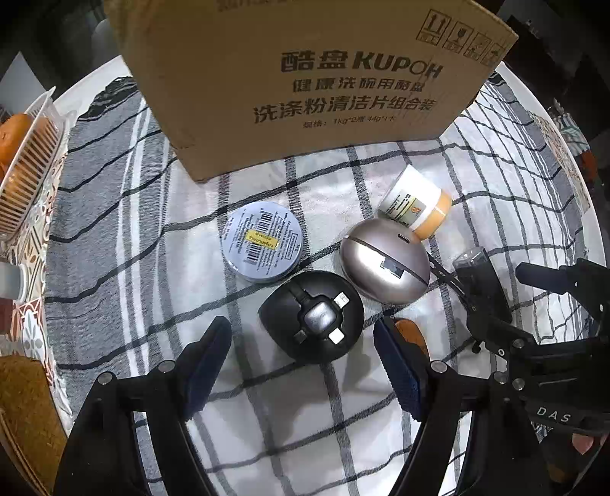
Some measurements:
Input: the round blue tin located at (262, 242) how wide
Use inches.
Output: ~1.9 in
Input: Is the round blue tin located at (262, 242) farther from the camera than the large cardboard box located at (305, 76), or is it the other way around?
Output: the round blue tin
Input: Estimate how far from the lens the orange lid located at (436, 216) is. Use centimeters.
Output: ~12.9 cm
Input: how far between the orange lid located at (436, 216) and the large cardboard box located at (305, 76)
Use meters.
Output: ~0.112 m
